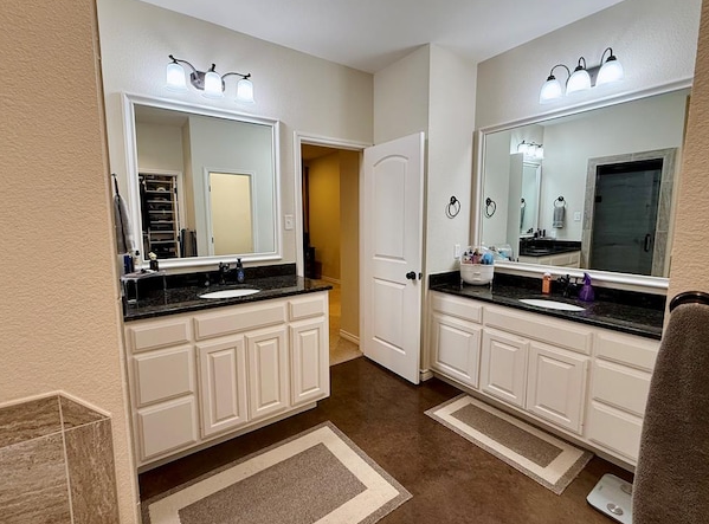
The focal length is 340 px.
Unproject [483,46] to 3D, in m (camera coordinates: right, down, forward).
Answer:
(0.97, -1.63, 2.60)

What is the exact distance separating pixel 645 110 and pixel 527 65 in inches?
34.0

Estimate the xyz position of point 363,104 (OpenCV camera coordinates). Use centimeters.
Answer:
(8, -142, 306)

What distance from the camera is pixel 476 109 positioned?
2.89 m

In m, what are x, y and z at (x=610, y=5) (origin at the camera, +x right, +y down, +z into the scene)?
(1.55, -1.56, 2.10)

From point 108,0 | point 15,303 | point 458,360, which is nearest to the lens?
point 15,303

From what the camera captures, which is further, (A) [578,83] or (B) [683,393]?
(A) [578,83]

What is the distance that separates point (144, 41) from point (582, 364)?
321cm

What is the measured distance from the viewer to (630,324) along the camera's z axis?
1.78 meters

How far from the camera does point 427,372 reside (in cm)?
289

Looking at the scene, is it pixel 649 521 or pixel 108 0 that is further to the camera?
pixel 108 0

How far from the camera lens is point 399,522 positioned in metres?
1.54

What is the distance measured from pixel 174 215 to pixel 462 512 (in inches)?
93.8

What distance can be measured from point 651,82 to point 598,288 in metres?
1.25

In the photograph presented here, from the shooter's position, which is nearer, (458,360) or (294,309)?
(294,309)

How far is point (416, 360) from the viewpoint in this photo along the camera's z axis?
275cm

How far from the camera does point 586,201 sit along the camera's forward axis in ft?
7.89

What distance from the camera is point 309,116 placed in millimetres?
2761

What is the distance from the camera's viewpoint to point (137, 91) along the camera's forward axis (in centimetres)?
206

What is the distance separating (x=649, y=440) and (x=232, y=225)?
246 cm

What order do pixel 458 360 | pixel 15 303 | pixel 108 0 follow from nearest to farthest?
pixel 15 303, pixel 108 0, pixel 458 360

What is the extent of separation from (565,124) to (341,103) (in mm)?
1722

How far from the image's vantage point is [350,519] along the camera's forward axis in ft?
5.05
